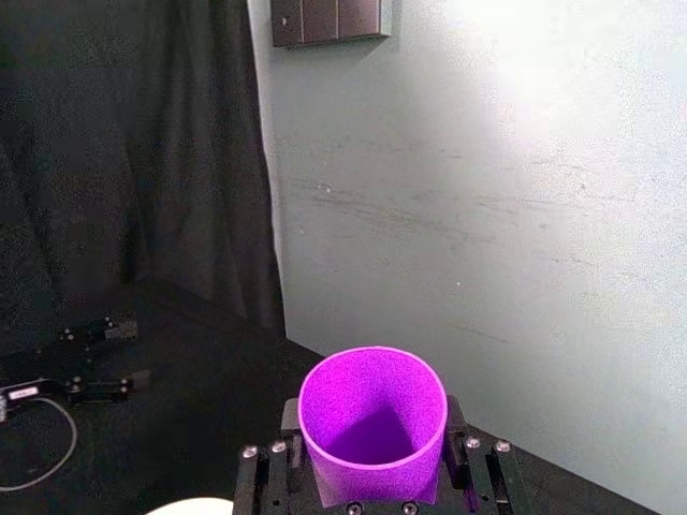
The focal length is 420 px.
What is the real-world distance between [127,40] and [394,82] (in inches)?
19.99

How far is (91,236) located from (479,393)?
828 mm

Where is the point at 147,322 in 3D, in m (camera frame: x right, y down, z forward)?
(-0.342, 0.113, 0.738)

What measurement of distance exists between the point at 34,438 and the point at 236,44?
30.84 inches

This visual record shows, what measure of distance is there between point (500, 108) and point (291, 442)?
0.647 meters

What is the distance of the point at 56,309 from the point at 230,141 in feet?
1.591

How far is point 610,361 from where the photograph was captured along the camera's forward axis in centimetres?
65.8

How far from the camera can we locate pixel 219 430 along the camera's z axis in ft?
1.649

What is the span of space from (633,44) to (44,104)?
912mm

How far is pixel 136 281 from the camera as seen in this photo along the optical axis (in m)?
0.903

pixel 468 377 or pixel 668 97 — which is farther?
pixel 468 377

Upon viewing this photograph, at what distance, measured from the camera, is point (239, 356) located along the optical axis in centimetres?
64.0

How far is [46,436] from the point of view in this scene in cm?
49.7

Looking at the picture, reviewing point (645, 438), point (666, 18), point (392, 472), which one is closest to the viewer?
point (392, 472)

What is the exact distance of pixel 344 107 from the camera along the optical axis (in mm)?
836

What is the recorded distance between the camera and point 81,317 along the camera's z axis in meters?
0.771

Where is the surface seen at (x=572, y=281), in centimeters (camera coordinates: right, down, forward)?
(36.1, 3.7, 66.0)

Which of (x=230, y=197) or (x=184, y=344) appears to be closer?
(x=184, y=344)

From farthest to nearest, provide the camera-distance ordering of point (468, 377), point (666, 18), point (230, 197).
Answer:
point (230, 197) > point (468, 377) > point (666, 18)

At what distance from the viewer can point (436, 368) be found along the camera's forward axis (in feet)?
2.872

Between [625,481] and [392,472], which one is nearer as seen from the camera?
[392,472]

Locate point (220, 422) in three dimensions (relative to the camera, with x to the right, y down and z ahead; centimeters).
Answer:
(-15.0, 20.1, 51.5)

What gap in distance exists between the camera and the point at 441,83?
702mm
